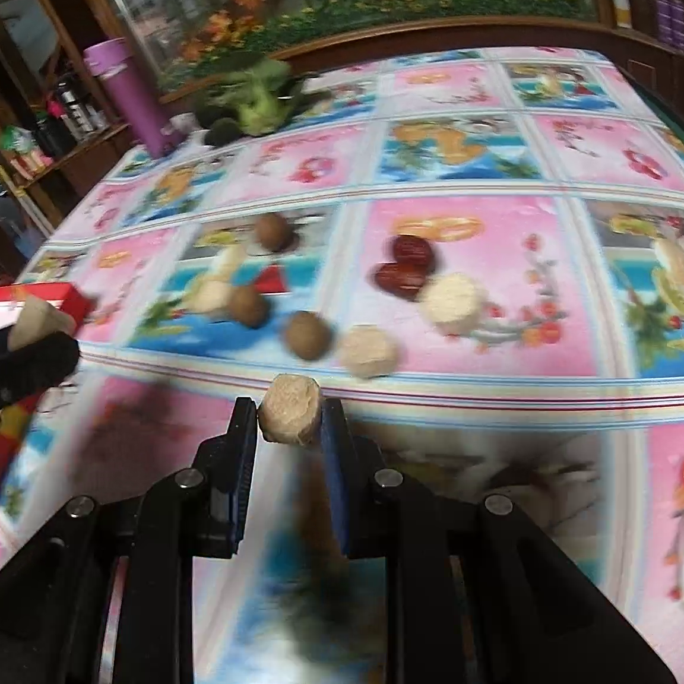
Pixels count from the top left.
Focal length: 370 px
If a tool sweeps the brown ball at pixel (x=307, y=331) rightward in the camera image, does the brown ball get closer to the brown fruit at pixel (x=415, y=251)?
Yes.

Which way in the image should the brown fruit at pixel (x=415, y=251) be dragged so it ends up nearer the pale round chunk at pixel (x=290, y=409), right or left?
Left.

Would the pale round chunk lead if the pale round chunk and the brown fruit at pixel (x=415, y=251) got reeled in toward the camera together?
Yes.

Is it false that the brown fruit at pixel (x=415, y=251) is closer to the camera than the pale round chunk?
Yes.

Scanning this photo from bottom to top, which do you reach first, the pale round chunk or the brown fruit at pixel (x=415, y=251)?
The pale round chunk.

